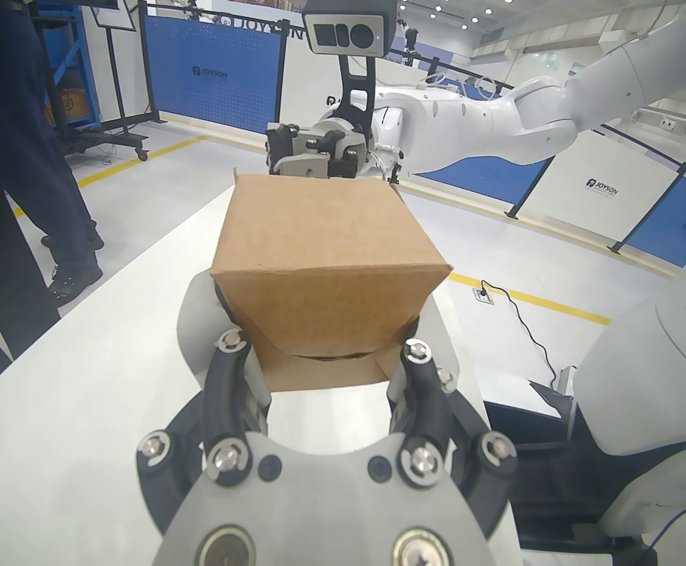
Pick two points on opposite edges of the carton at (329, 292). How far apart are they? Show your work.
Real size ≈ 10.0 cm
Opposite edges: (325, 388), (335, 178)
Apparent size = √((335 - 325)² + (388 - 178)²) = 210 px
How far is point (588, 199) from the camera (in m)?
2.725
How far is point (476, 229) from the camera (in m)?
2.479
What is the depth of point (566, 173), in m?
2.619
